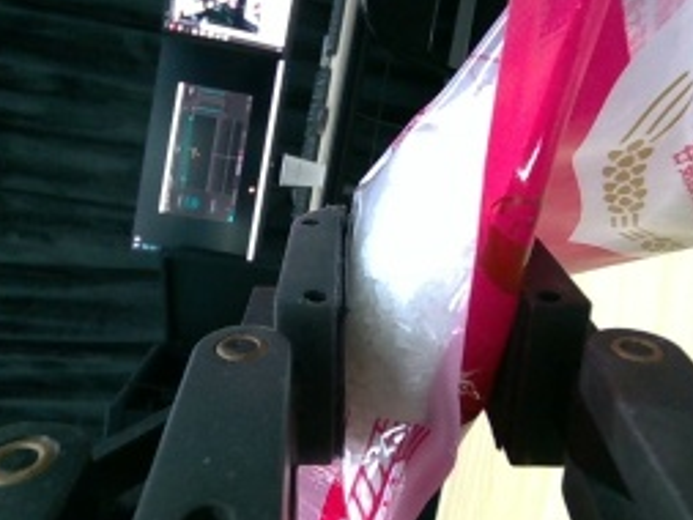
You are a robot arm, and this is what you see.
What's the depth of the surface at (198, 255) in this frame? Tell me briefly. -> Approximately 5.6 ft.
What distance is the surface at (538, 411) from the camera at? Tell me briefly. -> It's roughly 0.3 ft from the lens.
The surface at (247, 4) — depth? Tell me briefly. -> The surface at (247, 4) sits about 5.9 ft away.
For the surface at (376, 491) and the surface at (36, 162), which is farther from the camera? Tell me briefly. -> The surface at (36, 162), I'd say.
Give the depth of the surface at (324, 64) relative to the camera. Tell me briefly. -> It's 5.1 ft away.
